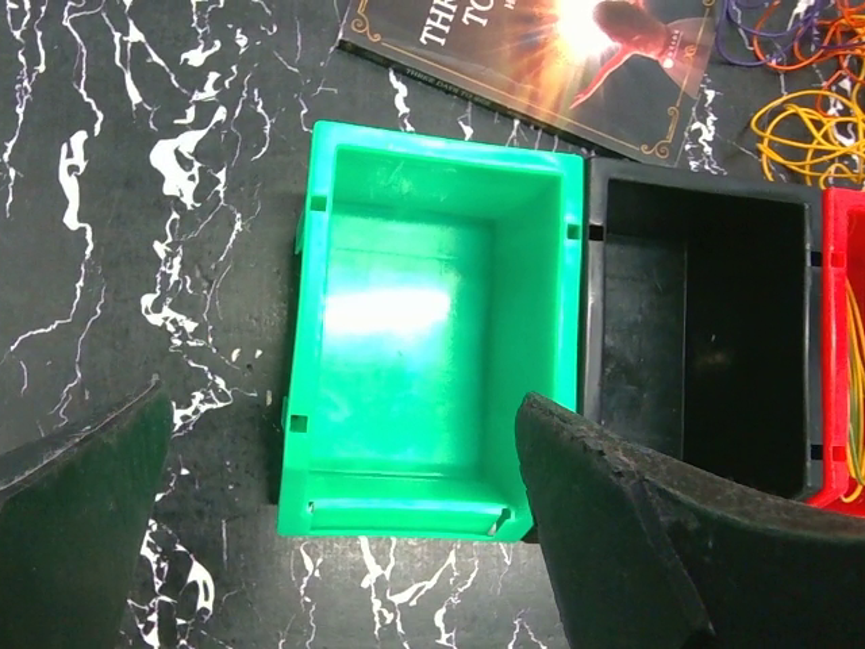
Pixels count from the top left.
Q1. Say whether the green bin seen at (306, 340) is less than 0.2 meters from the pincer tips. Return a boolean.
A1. True

